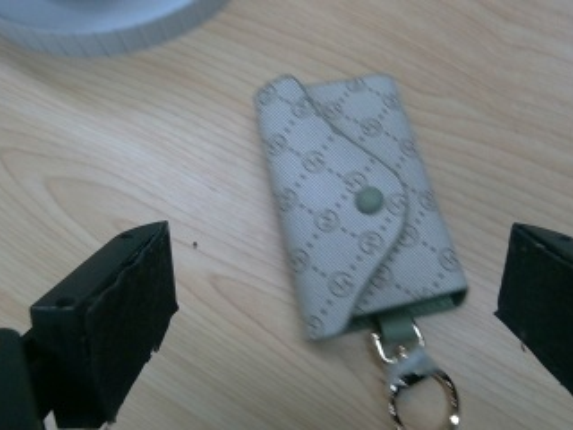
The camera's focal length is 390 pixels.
Input: What is the distance between the camera and the metal clasp located at (418,393)?
Output: 14 centimeters.
Input: Where along the depth axis is the grey patterned key pouch located at (357,203), counting from the camera?
Output: 15 centimeters.
Input: Which would the camera see as farther away: point (131,111) or point (468,276)?
Output: Point (131,111).
Input: how far between the grey patterned key pouch located at (357,203) and the metal clasp located at (418,393)
Output: 7 centimeters.
Input: Estimate depth: point (375,248).
Output: 14 centimeters.
Input: Point (468,276) is how far from point (530,303)?
Output: 8 centimeters.
